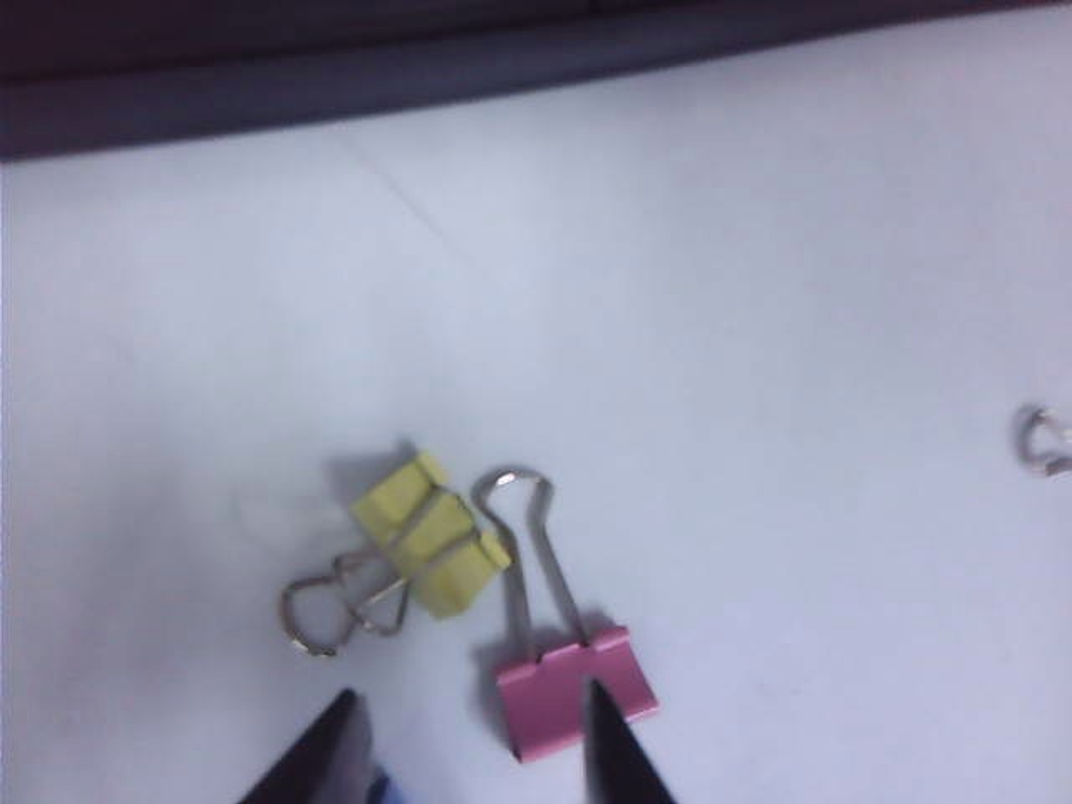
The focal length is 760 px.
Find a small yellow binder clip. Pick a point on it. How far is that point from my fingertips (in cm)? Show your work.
Where the fingertips would meet: at (475, 708), depth ≈ 9.5 cm
Small yellow binder clip: at (444, 560), depth ≈ 12.7 cm
Ahead = object depth - fingertip depth = 12.7 - 9.5 = 3.2 cm
Right of the fingertips ≈ -0.8 cm
Down from the fingertips ≈ -1.2 cm
Distance = sqrt(ahead^2 + right^2 + down^2) = sqrt(3.2^2 + (-0.8)^2 + (-1.2)^2) = 3.5 cm
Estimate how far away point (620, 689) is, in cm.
13.3
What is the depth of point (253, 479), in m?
0.13
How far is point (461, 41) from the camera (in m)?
0.13
